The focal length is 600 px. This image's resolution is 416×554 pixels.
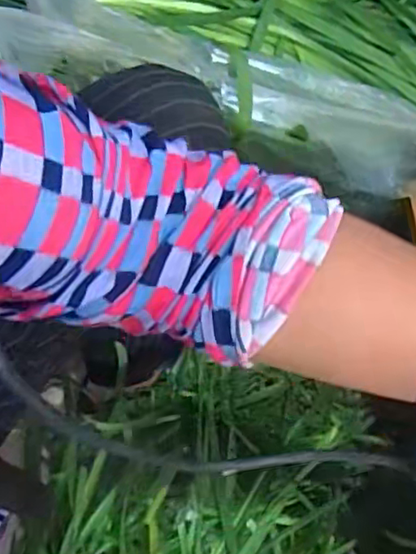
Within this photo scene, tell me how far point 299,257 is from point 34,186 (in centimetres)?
9.9

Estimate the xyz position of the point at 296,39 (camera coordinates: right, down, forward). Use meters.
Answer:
(0.072, -0.191, 0.470)

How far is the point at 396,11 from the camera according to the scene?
48.1cm

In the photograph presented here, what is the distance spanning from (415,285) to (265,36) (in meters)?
0.297

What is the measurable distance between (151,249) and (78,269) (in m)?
0.029

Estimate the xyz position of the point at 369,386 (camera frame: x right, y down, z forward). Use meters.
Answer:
(0.072, 0.048, 0.260)

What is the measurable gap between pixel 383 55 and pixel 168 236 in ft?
1.108

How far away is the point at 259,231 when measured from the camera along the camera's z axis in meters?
0.233

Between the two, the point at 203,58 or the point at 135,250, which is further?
the point at 203,58

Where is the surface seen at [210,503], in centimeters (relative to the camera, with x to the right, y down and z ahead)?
(0.4, 20.1, 54.1)

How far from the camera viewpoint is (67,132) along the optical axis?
220mm

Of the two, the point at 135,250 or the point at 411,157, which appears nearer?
the point at 135,250

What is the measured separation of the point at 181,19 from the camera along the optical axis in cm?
44.2

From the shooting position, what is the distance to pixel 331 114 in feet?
1.439

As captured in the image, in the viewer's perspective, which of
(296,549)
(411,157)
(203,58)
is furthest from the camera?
(296,549)

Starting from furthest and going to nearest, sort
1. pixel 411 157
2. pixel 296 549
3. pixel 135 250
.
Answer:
1. pixel 296 549
2. pixel 411 157
3. pixel 135 250

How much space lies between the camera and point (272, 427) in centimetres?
62.7

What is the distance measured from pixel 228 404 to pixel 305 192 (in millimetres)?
427

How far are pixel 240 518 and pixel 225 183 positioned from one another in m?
0.368

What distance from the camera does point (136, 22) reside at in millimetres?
429

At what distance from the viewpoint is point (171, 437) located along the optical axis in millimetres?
621

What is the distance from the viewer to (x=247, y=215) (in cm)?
23.7
